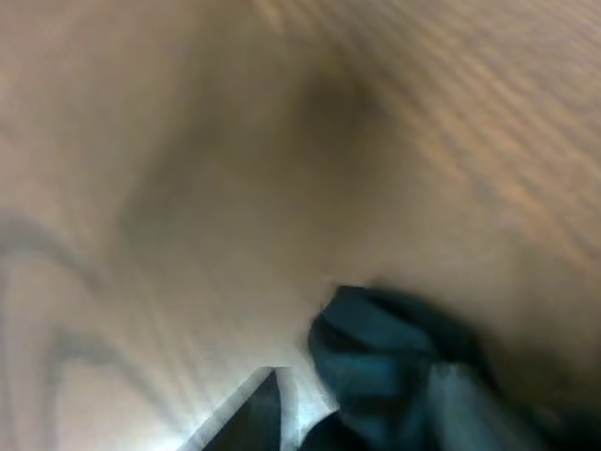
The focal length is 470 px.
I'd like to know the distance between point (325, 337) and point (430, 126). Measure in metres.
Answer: Approximately 0.129 m.
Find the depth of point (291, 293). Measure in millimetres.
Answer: Approximately 243 mm.
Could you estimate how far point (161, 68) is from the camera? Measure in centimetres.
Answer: Approximately 33.8 cm.
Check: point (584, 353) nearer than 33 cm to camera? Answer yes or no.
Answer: Yes.
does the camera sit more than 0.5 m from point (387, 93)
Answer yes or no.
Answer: No.
